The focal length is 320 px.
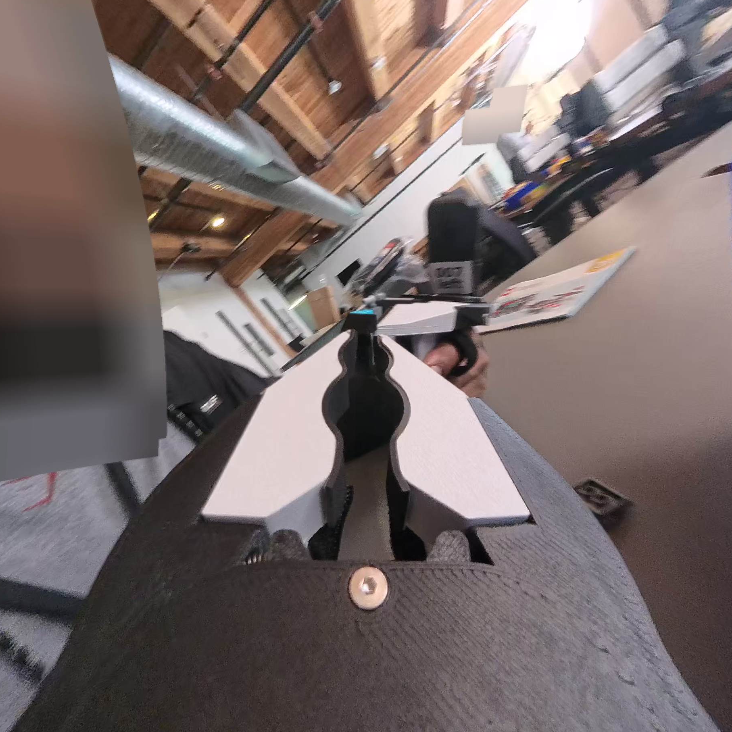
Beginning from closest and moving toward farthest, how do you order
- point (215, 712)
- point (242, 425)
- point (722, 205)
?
point (215, 712), point (242, 425), point (722, 205)

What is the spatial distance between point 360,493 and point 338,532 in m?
0.044

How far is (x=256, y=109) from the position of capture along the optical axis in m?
3.655

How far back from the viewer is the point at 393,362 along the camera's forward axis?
112 millimetres

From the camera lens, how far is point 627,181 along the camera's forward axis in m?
3.296

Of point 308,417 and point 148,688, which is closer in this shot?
point 148,688

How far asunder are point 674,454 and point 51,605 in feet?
1.161

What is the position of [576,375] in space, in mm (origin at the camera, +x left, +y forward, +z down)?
(-163, 249, 8)

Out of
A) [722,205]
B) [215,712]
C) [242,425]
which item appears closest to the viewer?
[215,712]

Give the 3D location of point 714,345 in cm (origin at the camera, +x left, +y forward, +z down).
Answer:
(-20.3, 18.7, -1.2)

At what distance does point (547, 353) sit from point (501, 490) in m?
0.278

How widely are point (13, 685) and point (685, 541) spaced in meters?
0.328

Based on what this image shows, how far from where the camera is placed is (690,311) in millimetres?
222

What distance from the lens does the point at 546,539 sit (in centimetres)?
6.2

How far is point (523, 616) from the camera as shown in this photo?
48 millimetres

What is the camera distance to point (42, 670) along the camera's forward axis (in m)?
0.181

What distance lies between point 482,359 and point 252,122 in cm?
373.6

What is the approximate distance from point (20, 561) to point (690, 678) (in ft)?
1.071

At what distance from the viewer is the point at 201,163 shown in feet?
8.484

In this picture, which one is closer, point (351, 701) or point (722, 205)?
point (351, 701)

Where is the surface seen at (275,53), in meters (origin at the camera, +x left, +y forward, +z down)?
(0.894, 3.207, -3.085)

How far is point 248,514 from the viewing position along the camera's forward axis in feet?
0.211

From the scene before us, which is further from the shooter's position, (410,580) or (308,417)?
(308,417)
